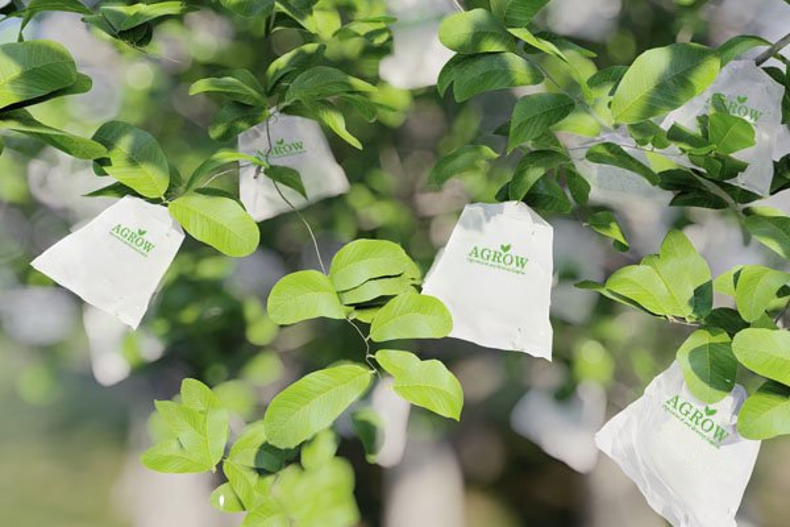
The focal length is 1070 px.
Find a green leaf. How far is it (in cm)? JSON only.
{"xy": [314, 403], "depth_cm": 118.4}
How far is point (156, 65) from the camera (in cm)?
149.0
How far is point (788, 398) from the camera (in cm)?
116.6
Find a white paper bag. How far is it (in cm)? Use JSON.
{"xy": [498, 278], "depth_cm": 127.7}
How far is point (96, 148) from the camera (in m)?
1.180
